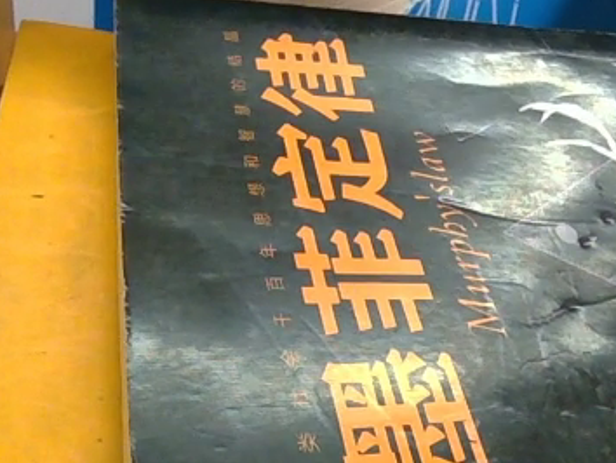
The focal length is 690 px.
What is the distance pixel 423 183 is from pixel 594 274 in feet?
0.15

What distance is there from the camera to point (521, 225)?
6.54 inches

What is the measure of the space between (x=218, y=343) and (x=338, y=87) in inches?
3.40

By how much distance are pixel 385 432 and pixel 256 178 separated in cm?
6.4

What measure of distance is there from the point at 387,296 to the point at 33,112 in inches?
3.74

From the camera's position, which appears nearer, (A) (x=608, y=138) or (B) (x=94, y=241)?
(B) (x=94, y=241)

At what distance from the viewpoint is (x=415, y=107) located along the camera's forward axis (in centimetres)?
18.7

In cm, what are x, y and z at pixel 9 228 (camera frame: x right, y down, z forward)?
(-6.2, 0.0, 14.8)

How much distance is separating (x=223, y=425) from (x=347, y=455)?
0.02m

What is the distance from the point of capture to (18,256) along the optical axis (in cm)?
14.4

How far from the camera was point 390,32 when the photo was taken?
0.21m

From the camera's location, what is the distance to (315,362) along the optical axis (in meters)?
0.13

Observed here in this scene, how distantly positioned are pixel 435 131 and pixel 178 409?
10.4cm

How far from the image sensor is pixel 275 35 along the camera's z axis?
0.622 feet

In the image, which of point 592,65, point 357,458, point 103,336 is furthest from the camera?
point 592,65

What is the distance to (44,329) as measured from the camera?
13.4 centimetres

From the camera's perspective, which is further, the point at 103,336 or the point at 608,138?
the point at 608,138

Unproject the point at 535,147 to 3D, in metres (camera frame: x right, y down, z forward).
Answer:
(0.063, -0.023, 0.188)

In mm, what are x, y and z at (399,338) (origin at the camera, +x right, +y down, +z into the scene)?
(18, 21, 134)

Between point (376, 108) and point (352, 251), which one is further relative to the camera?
point (376, 108)

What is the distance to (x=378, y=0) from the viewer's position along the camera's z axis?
0.47m

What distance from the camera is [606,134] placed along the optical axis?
198 mm

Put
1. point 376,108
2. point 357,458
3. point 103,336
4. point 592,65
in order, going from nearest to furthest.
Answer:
1. point 357,458
2. point 103,336
3. point 376,108
4. point 592,65
